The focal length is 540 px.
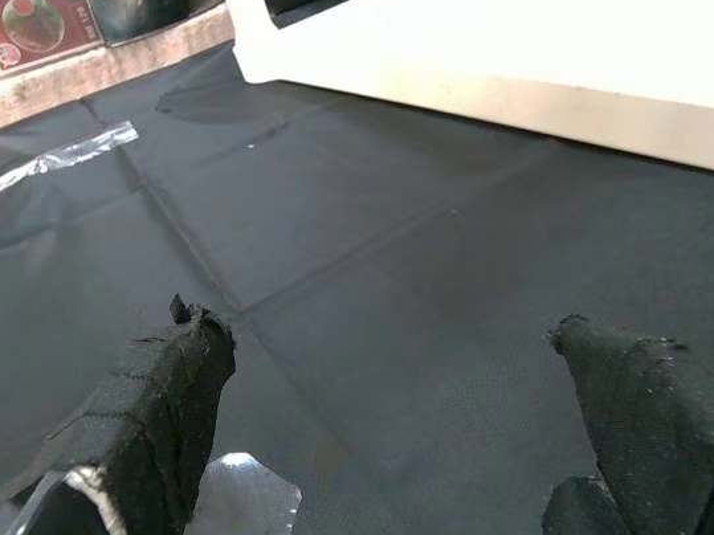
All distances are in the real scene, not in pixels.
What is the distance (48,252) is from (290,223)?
0.565 ft

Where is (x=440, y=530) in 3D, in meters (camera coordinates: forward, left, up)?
(0.160, -0.025, -0.078)

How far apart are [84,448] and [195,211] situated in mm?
309

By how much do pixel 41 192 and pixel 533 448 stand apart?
1.441 feet

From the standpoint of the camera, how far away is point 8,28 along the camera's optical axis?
889mm

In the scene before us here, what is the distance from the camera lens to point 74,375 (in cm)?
25.5

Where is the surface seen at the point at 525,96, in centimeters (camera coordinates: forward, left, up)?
(34.1, -10.7, 10.9)

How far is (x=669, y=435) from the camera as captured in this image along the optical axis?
72 millimetres

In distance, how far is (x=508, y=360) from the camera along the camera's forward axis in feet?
0.667

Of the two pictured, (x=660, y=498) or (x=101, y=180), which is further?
(x=101, y=180)

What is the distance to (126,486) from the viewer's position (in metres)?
0.066

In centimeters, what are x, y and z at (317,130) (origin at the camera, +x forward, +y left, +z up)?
(42.4, 3.1, 10.7)

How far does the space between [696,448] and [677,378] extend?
11mm

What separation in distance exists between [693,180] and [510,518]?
0.203m

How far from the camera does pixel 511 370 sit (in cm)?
20.0

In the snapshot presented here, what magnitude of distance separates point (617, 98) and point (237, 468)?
10.65 inches

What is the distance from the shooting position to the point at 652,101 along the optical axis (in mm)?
283

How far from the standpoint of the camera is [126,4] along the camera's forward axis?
93.4 centimetres

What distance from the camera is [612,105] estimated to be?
0.983ft

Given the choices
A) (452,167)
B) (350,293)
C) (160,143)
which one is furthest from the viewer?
(160,143)

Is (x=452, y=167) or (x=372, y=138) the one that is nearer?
(x=452, y=167)

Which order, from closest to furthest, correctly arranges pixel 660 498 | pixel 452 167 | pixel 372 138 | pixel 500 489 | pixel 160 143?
1. pixel 660 498
2. pixel 500 489
3. pixel 452 167
4. pixel 372 138
5. pixel 160 143

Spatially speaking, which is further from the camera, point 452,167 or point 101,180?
point 101,180
